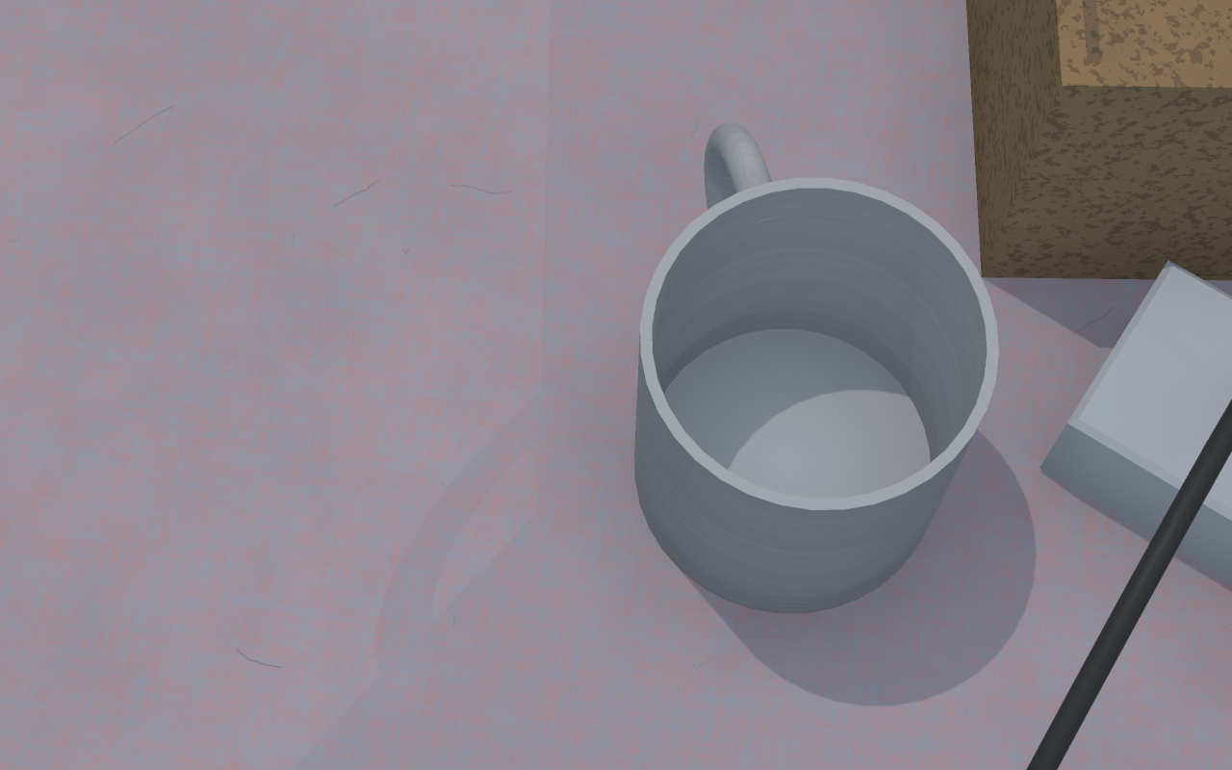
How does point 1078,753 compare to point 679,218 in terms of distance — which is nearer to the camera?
point 1078,753

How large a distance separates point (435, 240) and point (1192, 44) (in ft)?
0.813

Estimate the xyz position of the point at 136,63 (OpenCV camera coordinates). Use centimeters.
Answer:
(-15.2, -10.2, 66.4)

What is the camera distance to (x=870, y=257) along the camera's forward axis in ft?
1.868

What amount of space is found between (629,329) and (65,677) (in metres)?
0.193

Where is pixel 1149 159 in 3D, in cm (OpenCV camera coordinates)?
(14.4, -6.1, 56.5)

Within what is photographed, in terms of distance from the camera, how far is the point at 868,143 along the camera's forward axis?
0.655 m

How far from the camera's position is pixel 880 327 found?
23.79 inches

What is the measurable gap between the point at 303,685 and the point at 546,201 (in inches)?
6.54

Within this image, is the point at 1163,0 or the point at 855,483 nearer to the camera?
the point at 855,483

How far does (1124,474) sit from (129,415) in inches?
11.39

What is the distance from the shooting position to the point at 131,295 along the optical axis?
636 mm

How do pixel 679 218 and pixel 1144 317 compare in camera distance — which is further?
pixel 679 218

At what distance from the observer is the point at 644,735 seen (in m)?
0.589

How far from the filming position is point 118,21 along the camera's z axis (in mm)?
669

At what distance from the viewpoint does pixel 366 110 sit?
658 mm

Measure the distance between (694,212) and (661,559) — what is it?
11.2 centimetres

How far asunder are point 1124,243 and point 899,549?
0.397ft

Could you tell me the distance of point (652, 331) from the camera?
1.721 ft

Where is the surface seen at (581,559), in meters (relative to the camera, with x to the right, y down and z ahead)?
(-0.010, 0.051, 0.607)

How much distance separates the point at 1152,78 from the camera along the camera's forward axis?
52.8 centimetres
